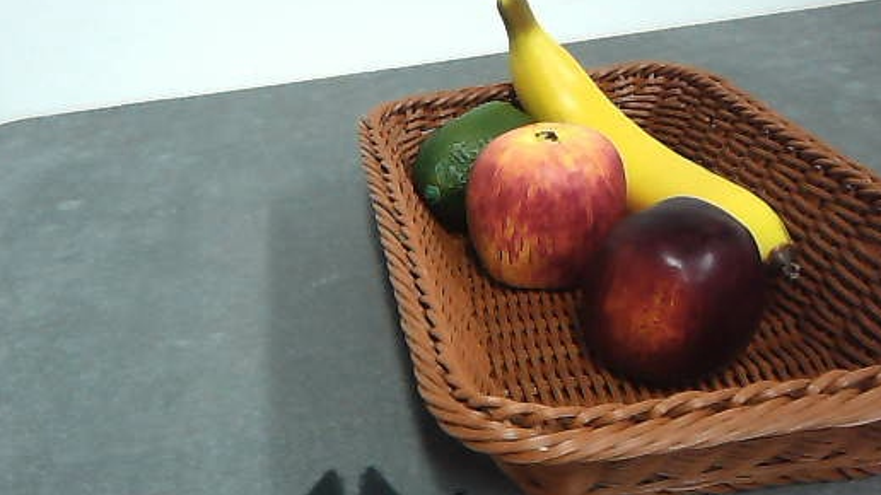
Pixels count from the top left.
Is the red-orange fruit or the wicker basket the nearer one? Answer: the wicker basket
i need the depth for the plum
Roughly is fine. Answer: 26 centimetres
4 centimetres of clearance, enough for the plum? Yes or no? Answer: no
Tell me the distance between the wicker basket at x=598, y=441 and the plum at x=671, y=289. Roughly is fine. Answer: 8 centimetres
